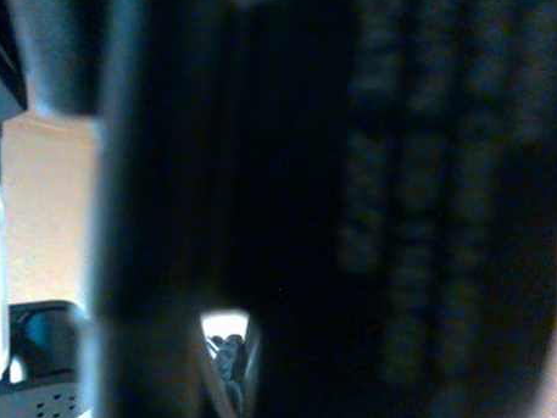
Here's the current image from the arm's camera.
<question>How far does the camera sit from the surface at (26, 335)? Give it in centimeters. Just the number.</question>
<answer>33</answer>
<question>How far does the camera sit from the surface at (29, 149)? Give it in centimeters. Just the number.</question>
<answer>82</answer>
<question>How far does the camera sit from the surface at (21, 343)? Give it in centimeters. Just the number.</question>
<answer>32</answer>
